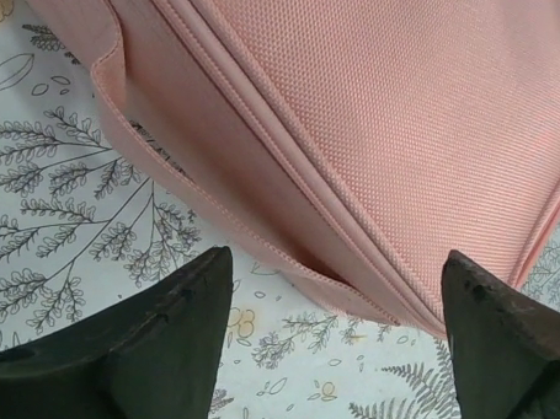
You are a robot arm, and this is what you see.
quick q: the point at x=377, y=278 farther from cam than the point at x=291, y=129? Write 1 for yes and 0 for no.
1

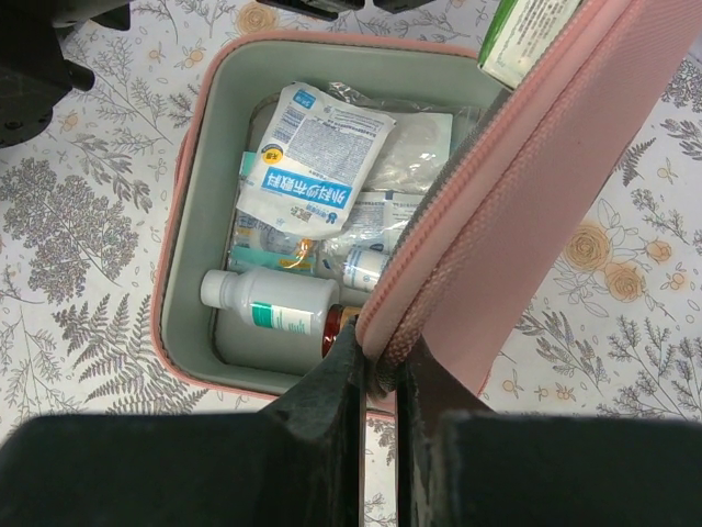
quick q: the point at x=475, y=216 farther from cam than the point at x=312, y=181? Write 1 for yes and 0 for no.
0

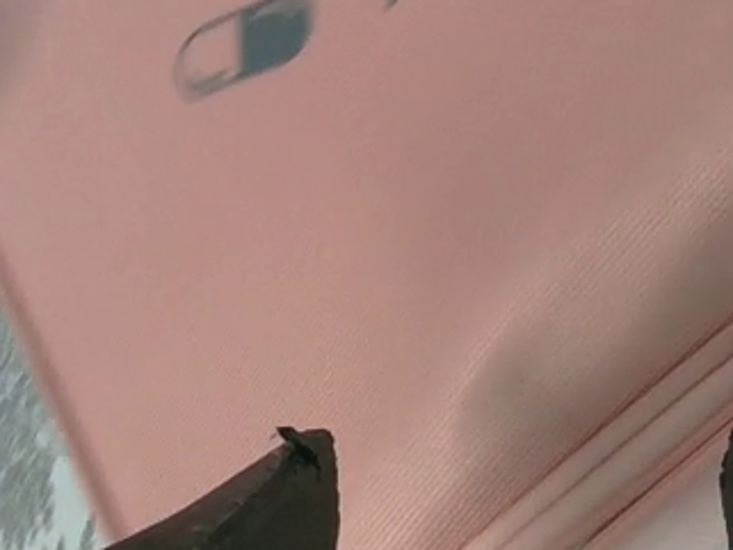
quick q: the point at x=512, y=108 farther from cam than the point at x=119, y=222? Write 1 for yes and 0 for no.
0

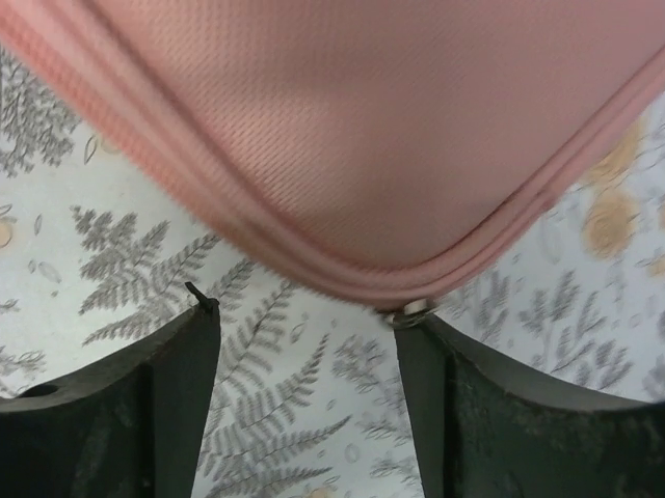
quick q: the point at x=135, y=200 farther from cam than the point at x=411, y=470? Write 1 for yes and 0 for no.
0

